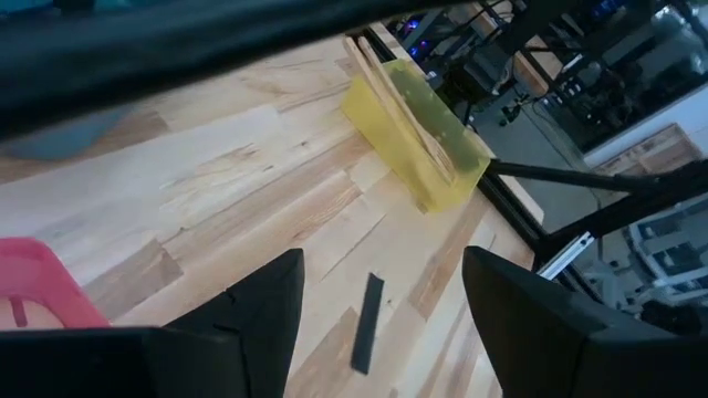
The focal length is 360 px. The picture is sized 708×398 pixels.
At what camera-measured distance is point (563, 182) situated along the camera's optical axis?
653 millimetres

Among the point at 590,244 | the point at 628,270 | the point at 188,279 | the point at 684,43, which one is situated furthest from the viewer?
the point at 684,43

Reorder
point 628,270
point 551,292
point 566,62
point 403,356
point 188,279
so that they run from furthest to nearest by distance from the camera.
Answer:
point 628,270, point 566,62, point 403,356, point 188,279, point 551,292

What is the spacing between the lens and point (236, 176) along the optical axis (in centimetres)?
39.4

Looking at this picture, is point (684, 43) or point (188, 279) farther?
point (684, 43)

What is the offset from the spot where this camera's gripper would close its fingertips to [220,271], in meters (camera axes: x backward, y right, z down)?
(-0.221, -0.135, 0.044)

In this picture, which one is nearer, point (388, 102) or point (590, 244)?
point (388, 102)

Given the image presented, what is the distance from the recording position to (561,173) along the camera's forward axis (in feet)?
2.13

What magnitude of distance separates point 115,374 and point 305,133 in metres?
0.48

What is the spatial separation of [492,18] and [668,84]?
341.5 centimetres

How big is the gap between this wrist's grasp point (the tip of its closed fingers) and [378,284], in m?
0.34

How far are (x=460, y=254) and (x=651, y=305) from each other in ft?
1.50

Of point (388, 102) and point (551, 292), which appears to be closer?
point (551, 292)

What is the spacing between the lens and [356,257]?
43.8 cm

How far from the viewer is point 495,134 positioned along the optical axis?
340.4 centimetres

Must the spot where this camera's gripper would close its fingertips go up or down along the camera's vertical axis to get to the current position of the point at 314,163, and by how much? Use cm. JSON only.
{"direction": "up", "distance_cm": 7.2}

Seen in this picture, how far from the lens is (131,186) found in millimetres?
320

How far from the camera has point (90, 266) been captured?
272 millimetres

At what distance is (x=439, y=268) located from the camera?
0.52 metres

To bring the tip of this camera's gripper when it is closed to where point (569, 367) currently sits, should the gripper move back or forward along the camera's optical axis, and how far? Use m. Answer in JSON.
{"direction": "back", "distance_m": 0.046}

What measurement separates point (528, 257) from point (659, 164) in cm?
487.1

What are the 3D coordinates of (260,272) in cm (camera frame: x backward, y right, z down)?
(-8.6, -2.3, 1.7)

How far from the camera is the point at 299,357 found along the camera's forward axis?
1.090 ft

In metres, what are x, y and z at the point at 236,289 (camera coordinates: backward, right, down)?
(-0.076, -0.026, 0.018)

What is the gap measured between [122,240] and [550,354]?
32.3 cm

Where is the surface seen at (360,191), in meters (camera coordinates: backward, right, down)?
(-0.504, 0.005, -0.015)

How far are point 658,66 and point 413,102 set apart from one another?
4.62m
